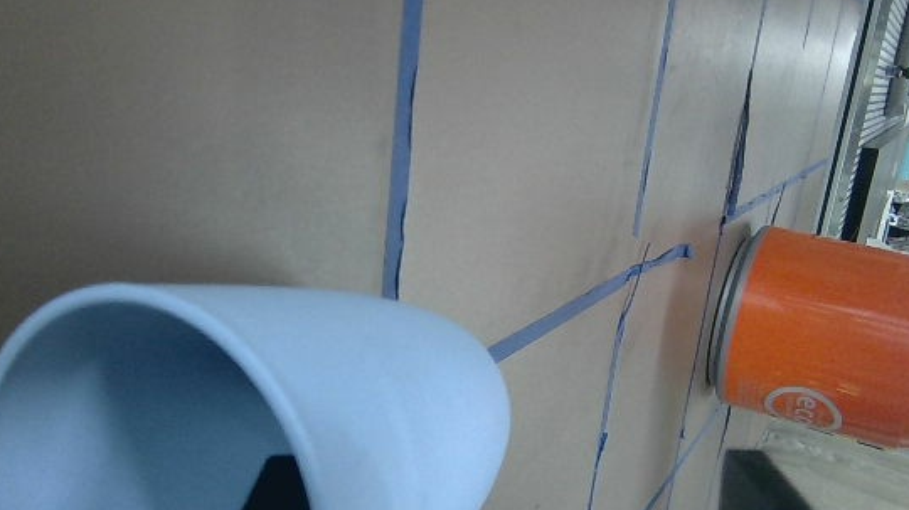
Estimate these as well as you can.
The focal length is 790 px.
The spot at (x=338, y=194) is 0 mm above the table.
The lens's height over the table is 147 mm.
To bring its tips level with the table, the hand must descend 89 mm.
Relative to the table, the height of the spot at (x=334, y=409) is 69 mm.
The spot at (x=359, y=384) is 66 mm above the table.
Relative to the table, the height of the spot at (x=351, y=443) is 73 mm.
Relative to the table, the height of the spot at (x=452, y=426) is 73 mm.
